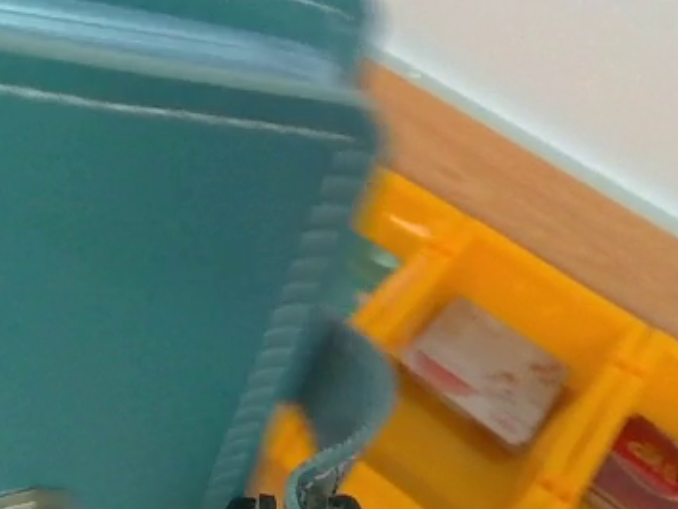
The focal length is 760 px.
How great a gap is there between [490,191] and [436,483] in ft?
0.804

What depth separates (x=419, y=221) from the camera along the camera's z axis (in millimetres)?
477

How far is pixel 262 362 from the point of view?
76 millimetres

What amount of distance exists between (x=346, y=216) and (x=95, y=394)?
30 millimetres

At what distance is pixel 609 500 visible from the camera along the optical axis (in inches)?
16.98

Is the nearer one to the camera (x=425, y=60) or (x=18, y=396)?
(x=18, y=396)

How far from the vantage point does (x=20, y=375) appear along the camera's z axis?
0.220 feet

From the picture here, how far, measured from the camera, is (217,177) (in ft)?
0.198

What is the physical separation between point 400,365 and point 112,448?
1.316 ft

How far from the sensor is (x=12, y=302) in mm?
62

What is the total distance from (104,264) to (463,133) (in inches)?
23.22

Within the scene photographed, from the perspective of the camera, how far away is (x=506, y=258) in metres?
0.459

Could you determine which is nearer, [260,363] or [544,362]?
[260,363]

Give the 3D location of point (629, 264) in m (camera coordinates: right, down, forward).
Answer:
(0.211, 0.007, 0.565)

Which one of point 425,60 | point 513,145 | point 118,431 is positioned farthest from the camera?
point 425,60

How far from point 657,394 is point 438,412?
125 millimetres

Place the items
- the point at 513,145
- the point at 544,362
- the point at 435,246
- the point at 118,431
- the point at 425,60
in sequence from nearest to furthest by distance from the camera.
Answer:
the point at 118,431 → the point at 435,246 → the point at 544,362 → the point at 513,145 → the point at 425,60

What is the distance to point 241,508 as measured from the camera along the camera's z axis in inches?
3.30

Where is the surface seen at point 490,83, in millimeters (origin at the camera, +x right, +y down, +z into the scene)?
(127, -144, 651)

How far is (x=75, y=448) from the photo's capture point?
7.5 cm

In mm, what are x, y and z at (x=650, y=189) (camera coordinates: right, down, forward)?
(246, -52, 617)

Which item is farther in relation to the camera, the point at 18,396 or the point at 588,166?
the point at 588,166
